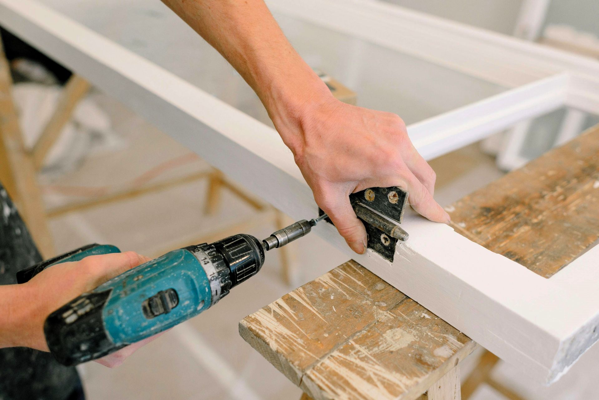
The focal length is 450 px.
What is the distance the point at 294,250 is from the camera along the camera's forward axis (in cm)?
179

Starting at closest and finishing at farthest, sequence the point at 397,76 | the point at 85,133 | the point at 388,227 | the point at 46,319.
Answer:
the point at 46,319, the point at 388,227, the point at 397,76, the point at 85,133

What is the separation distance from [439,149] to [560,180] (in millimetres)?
238

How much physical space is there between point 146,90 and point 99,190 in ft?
5.39

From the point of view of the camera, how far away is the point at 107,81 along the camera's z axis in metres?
0.97

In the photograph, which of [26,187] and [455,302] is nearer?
[455,302]

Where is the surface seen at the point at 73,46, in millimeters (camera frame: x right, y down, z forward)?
(-496, -337, 989)

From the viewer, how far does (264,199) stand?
781 millimetres

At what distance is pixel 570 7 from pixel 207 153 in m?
2.27

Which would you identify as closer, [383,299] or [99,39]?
[383,299]

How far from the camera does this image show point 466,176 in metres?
2.54

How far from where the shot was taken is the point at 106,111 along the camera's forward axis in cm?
296

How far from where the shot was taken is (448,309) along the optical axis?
1.77ft

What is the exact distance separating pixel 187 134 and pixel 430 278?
520mm

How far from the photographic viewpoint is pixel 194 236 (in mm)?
1595

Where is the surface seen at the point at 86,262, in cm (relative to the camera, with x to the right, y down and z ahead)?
(-24, 7, 51)

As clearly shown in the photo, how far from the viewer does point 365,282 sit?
0.61 meters

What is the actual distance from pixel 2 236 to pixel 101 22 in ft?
2.09

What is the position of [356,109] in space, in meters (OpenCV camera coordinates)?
(0.07, -0.11, 0.56)

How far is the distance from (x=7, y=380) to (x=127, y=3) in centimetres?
99

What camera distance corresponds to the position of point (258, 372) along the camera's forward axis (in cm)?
153

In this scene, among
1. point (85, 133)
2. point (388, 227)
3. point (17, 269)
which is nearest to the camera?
point (388, 227)
